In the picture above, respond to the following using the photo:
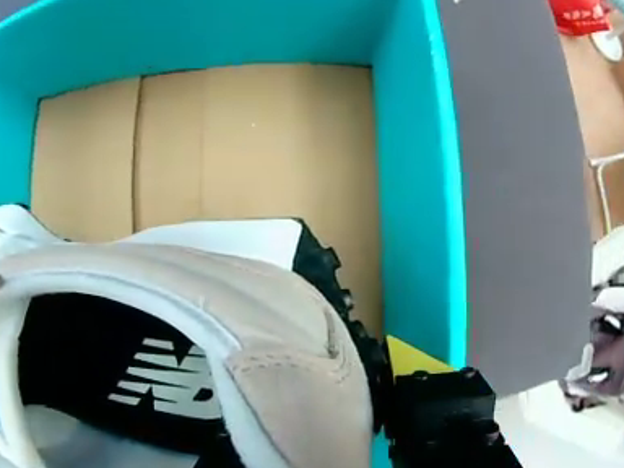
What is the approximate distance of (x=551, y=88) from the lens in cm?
27.5

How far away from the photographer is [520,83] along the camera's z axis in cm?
27.5

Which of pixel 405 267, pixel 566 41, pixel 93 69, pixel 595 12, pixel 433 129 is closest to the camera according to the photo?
pixel 433 129

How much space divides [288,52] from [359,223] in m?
0.15

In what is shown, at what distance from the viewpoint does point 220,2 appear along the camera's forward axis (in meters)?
0.18

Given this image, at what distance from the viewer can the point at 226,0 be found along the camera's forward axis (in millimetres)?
179

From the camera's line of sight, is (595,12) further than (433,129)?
Yes

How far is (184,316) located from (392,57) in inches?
8.03

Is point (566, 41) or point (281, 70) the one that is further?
point (566, 41)

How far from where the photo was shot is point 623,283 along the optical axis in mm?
635

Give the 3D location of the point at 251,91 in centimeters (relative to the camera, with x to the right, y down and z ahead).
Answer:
(-5.4, -11.8, 27.0)

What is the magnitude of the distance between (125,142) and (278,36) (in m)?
0.16

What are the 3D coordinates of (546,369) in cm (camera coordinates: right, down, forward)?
(24.1, 15.2, 28.2)

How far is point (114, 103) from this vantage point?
0.883 ft

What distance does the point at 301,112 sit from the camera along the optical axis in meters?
0.27

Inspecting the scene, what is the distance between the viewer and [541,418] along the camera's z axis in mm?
642

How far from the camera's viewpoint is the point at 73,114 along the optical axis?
27.0 centimetres

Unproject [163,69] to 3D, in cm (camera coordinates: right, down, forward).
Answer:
(-13.7, -14.1, 26.1)

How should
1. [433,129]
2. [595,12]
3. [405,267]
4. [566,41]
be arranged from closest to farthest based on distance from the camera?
[433,129] < [405,267] < [595,12] < [566,41]

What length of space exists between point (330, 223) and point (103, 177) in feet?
0.69

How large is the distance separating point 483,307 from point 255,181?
22.8 centimetres

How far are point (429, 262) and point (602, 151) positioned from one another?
1.48m

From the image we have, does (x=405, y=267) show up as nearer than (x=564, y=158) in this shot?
Yes
